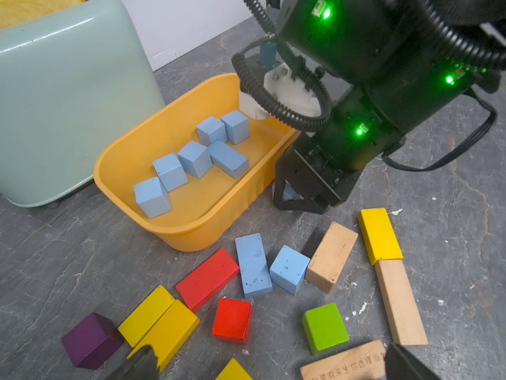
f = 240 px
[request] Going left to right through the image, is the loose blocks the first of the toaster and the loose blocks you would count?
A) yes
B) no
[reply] B
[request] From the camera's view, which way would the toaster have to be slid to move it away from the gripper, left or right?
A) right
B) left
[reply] B
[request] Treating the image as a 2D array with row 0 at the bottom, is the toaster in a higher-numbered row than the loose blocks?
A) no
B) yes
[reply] B
